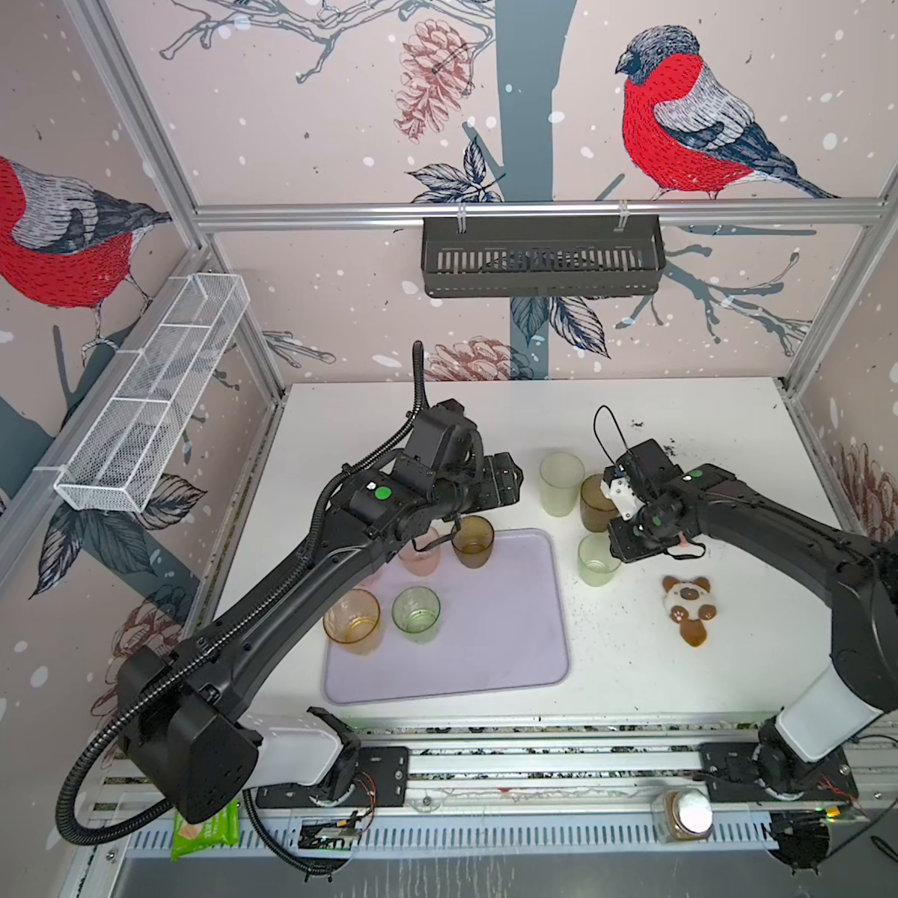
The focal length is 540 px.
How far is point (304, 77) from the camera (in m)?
0.812
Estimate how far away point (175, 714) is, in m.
0.386
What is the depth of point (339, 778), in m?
0.650
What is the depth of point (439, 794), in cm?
73.2
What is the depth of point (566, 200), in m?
0.954
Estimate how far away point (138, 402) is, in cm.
77.3
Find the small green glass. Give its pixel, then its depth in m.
(415, 609), 0.885 m
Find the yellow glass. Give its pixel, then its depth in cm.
(352, 619), 87.7 cm
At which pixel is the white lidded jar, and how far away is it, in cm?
(690, 813), 62.4 cm
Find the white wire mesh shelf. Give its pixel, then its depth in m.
(105, 479), 0.694 m
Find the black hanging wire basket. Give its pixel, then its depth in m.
(623, 257), 0.952 m
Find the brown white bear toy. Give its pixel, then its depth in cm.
(691, 603), 87.6 cm
